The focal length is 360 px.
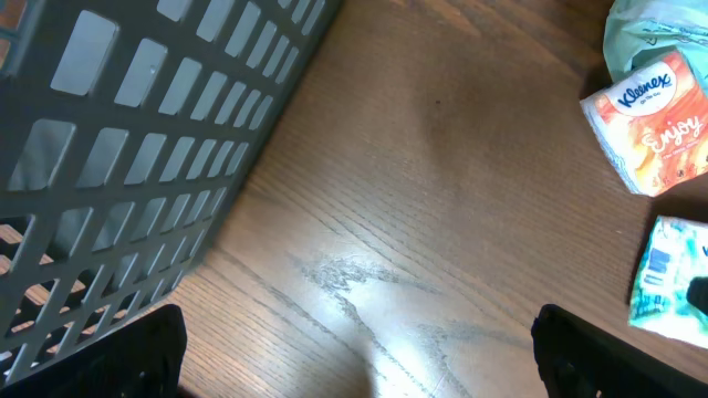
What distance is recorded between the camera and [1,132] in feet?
0.322

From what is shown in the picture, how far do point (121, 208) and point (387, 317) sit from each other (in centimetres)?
19.8

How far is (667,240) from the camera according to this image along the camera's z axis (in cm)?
22.2

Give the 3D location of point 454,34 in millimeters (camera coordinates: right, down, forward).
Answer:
(72, -122, 263)

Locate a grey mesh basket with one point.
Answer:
(132, 144)

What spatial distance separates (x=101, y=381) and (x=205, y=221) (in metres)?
0.198

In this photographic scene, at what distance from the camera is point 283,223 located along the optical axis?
29.7cm

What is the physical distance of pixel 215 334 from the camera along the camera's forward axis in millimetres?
315

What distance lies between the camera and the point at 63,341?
176mm

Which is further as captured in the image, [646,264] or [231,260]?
[231,260]

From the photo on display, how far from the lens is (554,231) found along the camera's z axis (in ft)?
0.839

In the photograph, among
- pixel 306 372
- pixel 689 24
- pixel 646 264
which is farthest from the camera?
pixel 306 372

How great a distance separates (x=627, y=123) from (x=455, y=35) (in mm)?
127

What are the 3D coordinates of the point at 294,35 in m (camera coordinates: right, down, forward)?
(-0.038, -0.102, 0.222)

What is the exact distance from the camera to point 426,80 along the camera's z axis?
0.269 meters

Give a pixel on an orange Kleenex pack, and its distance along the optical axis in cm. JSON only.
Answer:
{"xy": [658, 132], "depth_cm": 20.9}

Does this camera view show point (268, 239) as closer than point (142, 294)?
No

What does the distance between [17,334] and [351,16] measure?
274 mm

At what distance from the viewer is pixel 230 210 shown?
30.6 cm
